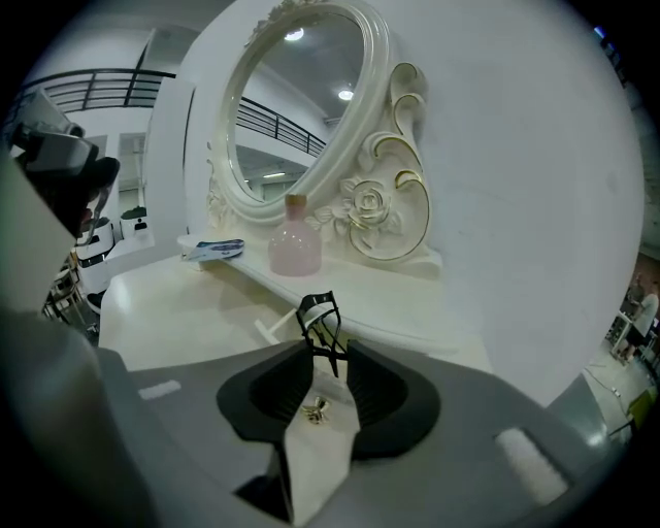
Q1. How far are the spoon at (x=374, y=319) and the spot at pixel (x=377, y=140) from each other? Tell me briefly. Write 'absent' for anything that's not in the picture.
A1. absent

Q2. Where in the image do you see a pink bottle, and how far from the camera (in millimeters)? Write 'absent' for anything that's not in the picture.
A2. (x=294, y=242), 196 millimetres

